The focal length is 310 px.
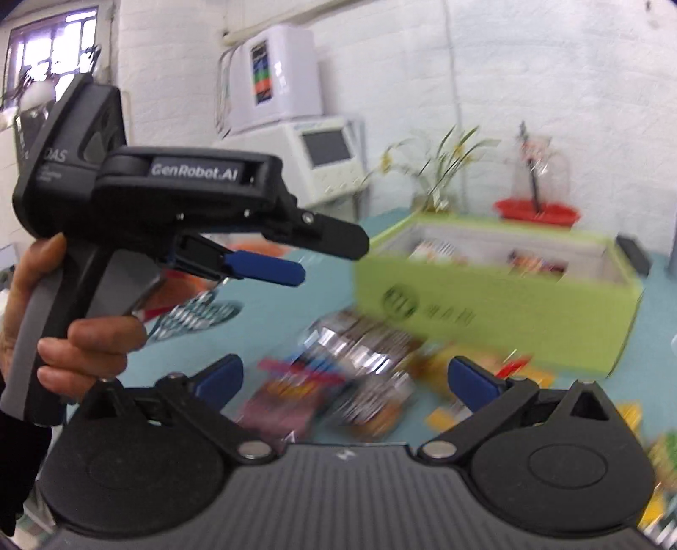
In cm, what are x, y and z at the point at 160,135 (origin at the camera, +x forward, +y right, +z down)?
(85.1, -63.4, -49.0)

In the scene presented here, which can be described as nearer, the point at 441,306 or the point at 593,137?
the point at 441,306

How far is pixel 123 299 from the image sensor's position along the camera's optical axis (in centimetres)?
12.8

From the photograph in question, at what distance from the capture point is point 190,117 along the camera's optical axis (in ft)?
2.994

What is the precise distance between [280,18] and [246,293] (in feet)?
3.093

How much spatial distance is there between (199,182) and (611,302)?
29.1cm

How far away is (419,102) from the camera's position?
0.708 metres

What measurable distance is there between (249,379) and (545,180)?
0.627 meters

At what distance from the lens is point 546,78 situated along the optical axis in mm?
484

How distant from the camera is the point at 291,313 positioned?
1.342 feet

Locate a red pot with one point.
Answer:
[538, 212]

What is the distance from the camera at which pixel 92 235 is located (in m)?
0.108

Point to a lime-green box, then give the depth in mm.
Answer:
[499,305], 258 mm

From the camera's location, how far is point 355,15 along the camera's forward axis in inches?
26.87

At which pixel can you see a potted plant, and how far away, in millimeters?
(436,178), 650 millimeters

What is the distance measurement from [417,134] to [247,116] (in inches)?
19.20

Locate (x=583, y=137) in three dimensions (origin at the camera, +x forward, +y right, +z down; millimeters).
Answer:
(489, 511, -309)

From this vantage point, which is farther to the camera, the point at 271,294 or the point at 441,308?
the point at 271,294

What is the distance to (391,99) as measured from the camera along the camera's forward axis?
0.751m

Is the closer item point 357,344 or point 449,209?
point 357,344
